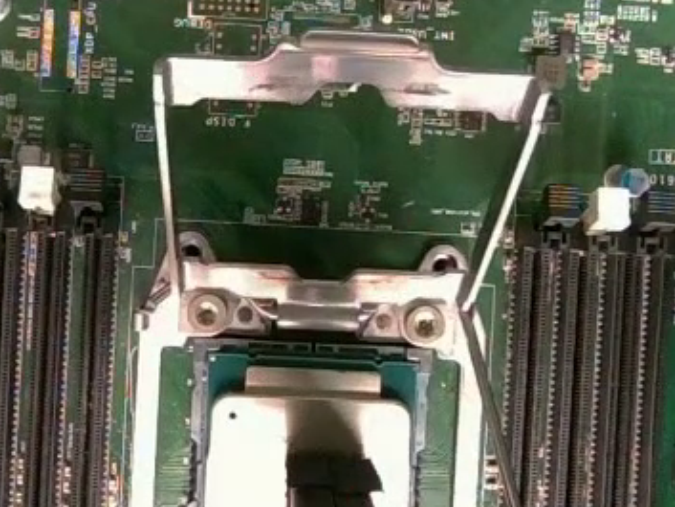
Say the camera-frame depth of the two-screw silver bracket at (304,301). Somewhere near 0.160 m.
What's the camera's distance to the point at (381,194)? Depth: 0.168 m.
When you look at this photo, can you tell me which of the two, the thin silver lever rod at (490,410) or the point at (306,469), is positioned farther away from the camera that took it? The thin silver lever rod at (490,410), it's more distant.
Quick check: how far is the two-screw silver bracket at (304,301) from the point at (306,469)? About 0.033 m apart.
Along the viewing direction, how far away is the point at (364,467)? I'd say 0.153 m.
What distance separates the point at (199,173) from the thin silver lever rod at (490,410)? About 0.082 m.
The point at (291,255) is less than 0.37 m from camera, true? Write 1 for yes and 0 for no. 1
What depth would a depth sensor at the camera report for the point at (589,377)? The depth is 0.172 m.
